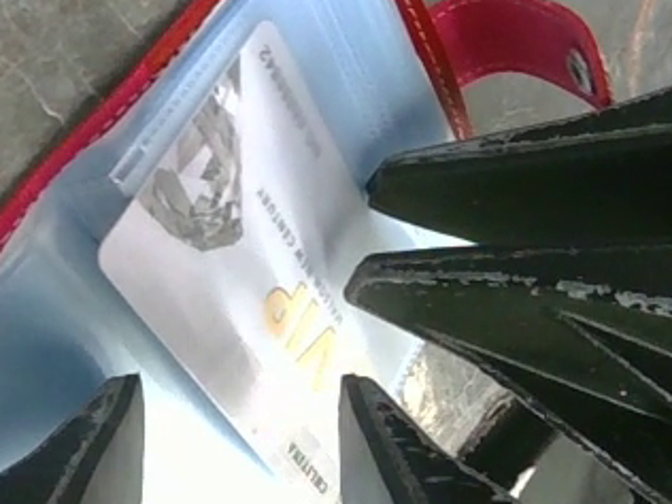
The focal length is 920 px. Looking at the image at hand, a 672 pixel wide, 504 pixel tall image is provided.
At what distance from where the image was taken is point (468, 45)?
199 mm

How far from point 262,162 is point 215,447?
54 millimetres

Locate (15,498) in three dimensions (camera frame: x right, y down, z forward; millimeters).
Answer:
(-33, 25, 91)

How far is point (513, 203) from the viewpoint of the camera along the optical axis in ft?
0.591

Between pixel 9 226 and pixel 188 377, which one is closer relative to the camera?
pixel 9 226

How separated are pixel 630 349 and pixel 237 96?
7.8 centimetres

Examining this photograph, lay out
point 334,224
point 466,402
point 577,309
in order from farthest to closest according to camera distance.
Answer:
point 466,402, point 334,224, point 577,309

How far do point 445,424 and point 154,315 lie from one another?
11.8 centimetres

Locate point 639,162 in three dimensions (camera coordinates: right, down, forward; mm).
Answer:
(52, -15, 166)

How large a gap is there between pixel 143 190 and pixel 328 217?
0.046 m

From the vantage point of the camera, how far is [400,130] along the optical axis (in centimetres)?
18.9

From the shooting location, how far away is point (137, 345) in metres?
0.151

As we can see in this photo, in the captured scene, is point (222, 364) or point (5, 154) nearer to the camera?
point (5, 154)

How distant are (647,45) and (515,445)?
124 mm

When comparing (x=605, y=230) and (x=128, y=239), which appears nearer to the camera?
(x=128, y=239)

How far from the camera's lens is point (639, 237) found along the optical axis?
18.1 cm

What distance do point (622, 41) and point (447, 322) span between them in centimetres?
13.8

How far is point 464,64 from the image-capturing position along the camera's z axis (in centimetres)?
20.3

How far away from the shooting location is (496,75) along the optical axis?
0.224 metres

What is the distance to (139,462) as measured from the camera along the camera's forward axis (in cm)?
13.6

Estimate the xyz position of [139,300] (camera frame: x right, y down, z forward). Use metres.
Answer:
(-0.032, 0.008, 0.146)

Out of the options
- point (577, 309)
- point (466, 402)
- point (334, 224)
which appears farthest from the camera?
point (466, 402)

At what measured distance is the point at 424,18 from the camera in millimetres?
186
